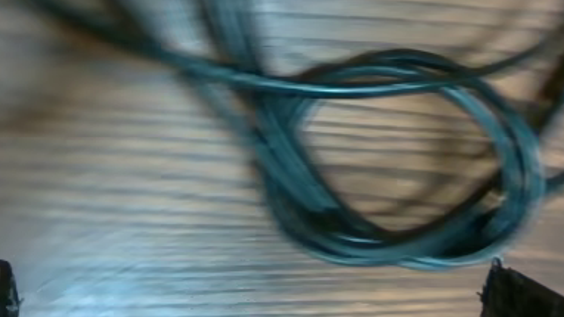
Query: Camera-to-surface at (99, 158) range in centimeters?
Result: Roughly 13.9 cm from the viewpoint.
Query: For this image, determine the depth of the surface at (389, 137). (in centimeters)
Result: Roughly 16.8 cm.
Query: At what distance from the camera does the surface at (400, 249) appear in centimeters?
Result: I'd estimate 15.1 cm.
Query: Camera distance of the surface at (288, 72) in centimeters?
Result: I'd estimate 15.1 cm.
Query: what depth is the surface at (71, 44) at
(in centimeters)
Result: Roughly 12.9 cm.
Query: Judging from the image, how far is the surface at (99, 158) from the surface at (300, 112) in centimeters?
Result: approx 6.2 cm
